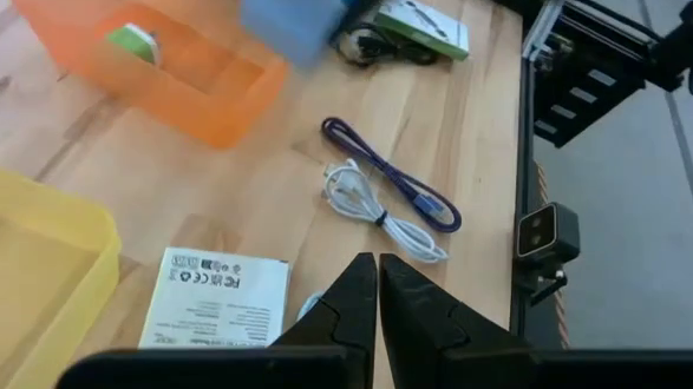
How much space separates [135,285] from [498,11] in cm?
59.1

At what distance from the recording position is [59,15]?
0.868ft

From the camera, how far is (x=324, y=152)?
350 millimetres

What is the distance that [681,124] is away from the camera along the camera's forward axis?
2238mm

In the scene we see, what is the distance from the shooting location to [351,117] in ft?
1.253

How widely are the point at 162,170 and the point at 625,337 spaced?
63.39 inches

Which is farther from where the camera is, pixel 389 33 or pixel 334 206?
pixel 389 33

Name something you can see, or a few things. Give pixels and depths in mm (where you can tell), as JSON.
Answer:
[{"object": "white cord", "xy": [374, 211]}, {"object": "white card", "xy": [215, 298], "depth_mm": 245}, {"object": "purple cord", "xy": [392, 172]}]

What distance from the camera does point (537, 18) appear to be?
537 millimetres

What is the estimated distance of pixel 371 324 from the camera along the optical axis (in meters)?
0.065

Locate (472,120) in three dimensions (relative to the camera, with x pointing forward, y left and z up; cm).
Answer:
(43.5, -14.3, 8.3)

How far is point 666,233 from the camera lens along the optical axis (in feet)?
5.563

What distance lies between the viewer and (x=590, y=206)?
5.298 ft

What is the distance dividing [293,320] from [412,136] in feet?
0.733

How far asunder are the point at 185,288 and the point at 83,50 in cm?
19.3

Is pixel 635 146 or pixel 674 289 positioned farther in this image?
pixel 635 146

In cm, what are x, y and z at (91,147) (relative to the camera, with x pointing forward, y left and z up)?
(27.9, 18.8, 3.4)

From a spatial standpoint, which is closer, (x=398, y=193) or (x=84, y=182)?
(x=84, y=182)
